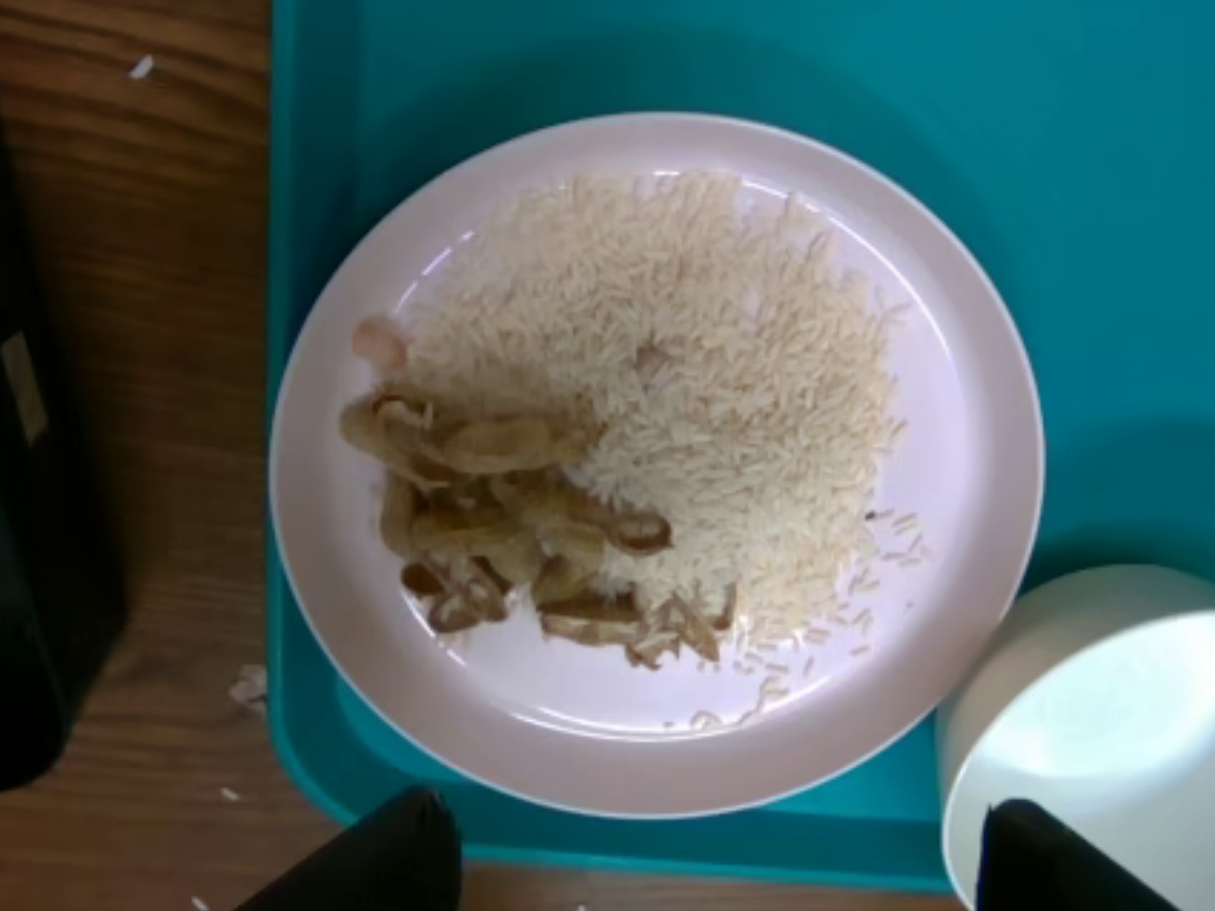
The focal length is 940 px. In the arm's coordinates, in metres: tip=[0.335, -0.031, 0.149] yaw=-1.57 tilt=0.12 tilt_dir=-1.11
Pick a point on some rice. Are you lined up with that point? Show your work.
Rice: at (646, 307)
Where the gripper would land: (659, 425)
Error right in the image ~ -0.003 m
Error up in the image ~ 0.026 m
Image right, in the arm's axes = (cos(yaw), sin(yaw)) = (cos(-1.57), sin(-1.57)) = (0.001, -1.000)
Image up, in the arm's axes = (-sin(yaw), cos(yaw)) = (1.000, 0.001)
Move = error right * image right + error up * image up = -0.003 * (0.001, -1.000) + 0.026 * (1.000, 0.001) = (0.026, 0.003) m
Goal = tip + move = (0.335, -0.031) + (0.026, 0.003) = (0.361, -0.028) m
Length of the move = sqrt(0.026**2 + 0.003**2) = 0.026 m
Lined up (within 0.02 m)? 0.026 >= 0.02, so no
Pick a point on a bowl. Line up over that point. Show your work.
Bowl: at (1167, 709)
Where the gripper would land: (659, 425)
Error right in the image ~ 0.156 m
Error up in the image ~ -0.100 m
Image right, in the arm's axes = (cos(yaw), sin(yaw)) = (cos(-1.57), sin(-1.57)) = (0.001, -1.000)
Image up, in the arm's axes = (-sin(yaw), cos(yaw)) = (1.000, 0.001)
Move = error right * image right + error up * image up = 0.156 * (0.001, -1.000) + (-0.100) * (1.000, 0.001) = (-0.100, -0.156) m
Goal = tip + move = (0.335, -0.031) + (-0.100, -0.156) = (0.235, -0.187) m
Length of the move = sqrt((-0.100)**2 + (-0.156)**2) = 0.185 m
Lined up already (within 0.02 m)? 0.185 >= 0.02, so no
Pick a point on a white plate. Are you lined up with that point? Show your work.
White plate: at (608, 737)
Where the gripper would land: (659, 425)
Error right in the image ~ -0.015 m
Error up in the image ~ -0.098 m
Image right, in the arm's axes = (cos(yaw), sin(yaw)) = (cos(-1.57), sin(-1.57)) = (0.001, -1.000)
Image up, in the arm's axes = (-sin(yaw), cos(yaw)) = (1.000, 0.001)
Move = error right * image right + error up * image up = -0.015 * (0.001, -1.000) + (-0.098) * (1.000, 0.001) = (-0.098, 0.015) m
Goal = tip + move = (0.335, -0.031) + (-0.098, 0.015) = (0.237, -0.016) m
Length of the move = sqrt((-0.098)**2 + 0.015**2) = 0.099 m
Lined up (within 0.02 m)? 0.099 >= 0.02, so no
